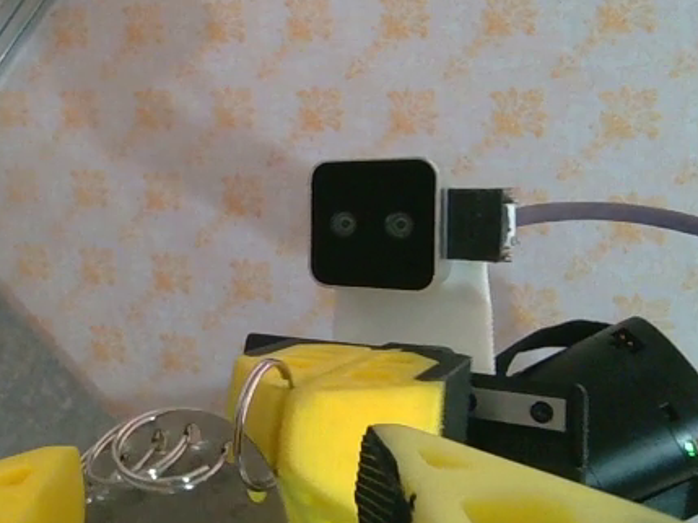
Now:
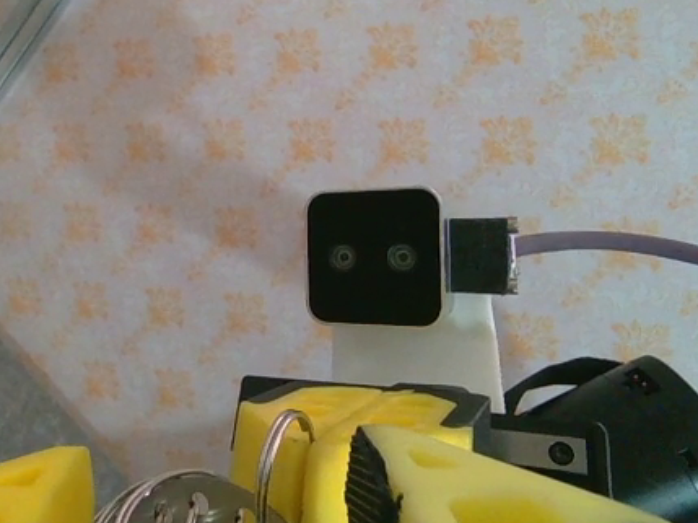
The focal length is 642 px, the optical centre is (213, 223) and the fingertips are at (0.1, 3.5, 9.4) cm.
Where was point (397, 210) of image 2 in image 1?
[396, 180]
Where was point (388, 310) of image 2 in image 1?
[384, 275]
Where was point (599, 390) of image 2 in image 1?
[586, 350]
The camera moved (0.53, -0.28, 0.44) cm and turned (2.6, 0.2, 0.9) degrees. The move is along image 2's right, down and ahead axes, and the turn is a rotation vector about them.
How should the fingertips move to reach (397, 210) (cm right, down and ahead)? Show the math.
Same point in image 1: (396, 180)
Lens distortion: small
With the camera's turn undone = (396, 180) rotated by (-2.6, -0.2, -0.9) degrees = (393, 206)
Disparity in x = 393 − 397 = -4 px, too small to triangulate
Depth ≈ 19.1 cm
Right of the camera = (x − centre x) × depth ÷ focal length = (397 − 213) × 19.1 ÷ 642 = 5.5 cm
Down from the camera = (y − centre y) × depth ÷ focal length = (210 − 223) × 19.1 ÷ 642 = -0.4 cm
From the fingertips = (right, down, depth) − fingertips = (5.5, -0.4, 19.1) − (0.1, 3.5, 9.4) = (5.4, -3.9, 9.7) cm
Is that point where the fingertips would close? no
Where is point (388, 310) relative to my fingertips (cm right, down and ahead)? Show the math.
Same point in image 1: (384, 275)
Lens distortion: too large to triangulate
Depth ≈ 19.1 cm
Right of the camera = (x − centre x) × depth ÷ focal length = (388 − 213) × 19.1 ÷ 642 = 5.2 cm
Down from the camera = (y − centre y) × depth ÷ focal length = (310 − 223) × 19.1 ÷ 642 = 2.6 cm
From the fingertips = (right, down, depth) − fingertips = (5.2, 2.6, 19.1) − (0.1, 3.5, 9.4) = (5.1, -0.9, 9.7) cm
Is that point where the fingertips would close? no
